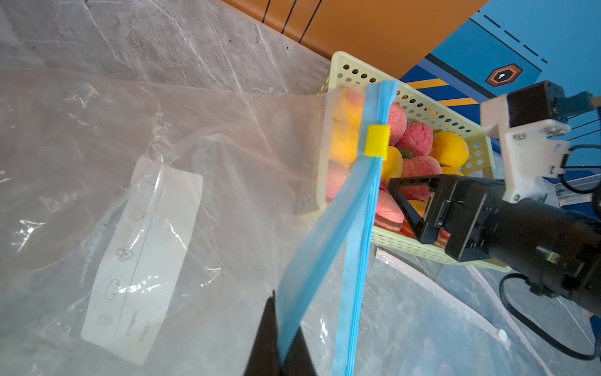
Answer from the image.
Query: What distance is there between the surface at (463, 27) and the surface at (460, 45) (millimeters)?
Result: 30 mm
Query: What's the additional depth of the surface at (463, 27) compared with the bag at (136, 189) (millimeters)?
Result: 134 mm
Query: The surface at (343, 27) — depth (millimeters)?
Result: 387 mm
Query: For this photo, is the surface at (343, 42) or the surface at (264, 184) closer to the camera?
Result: The surface at (264, 184)
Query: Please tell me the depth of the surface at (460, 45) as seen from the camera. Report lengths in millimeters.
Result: 392 mm
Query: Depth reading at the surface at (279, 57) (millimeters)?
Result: 364 mm
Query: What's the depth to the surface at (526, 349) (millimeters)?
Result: 428 mm
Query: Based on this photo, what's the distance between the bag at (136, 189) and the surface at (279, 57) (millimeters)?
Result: 275 mm
